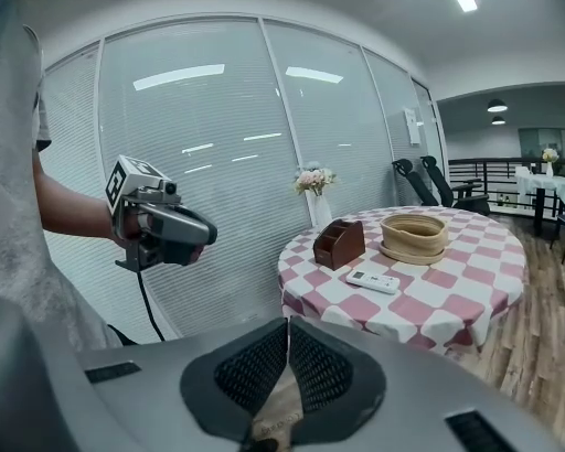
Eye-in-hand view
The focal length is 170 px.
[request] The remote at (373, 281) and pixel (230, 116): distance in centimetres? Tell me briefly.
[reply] Around 105.7 cm, point to point.
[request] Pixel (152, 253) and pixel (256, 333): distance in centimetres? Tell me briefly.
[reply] Around 21.5 cm, point to point.
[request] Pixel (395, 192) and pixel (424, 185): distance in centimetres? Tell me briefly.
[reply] Around 30.2 cm, point to point.
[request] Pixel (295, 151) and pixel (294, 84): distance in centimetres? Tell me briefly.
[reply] Around 51.0 cm, point to point.
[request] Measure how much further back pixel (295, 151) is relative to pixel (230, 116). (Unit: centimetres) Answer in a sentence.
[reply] That's about 17.7 cm.
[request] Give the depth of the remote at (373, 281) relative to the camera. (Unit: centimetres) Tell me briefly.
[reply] Depth: 36.2 cm.
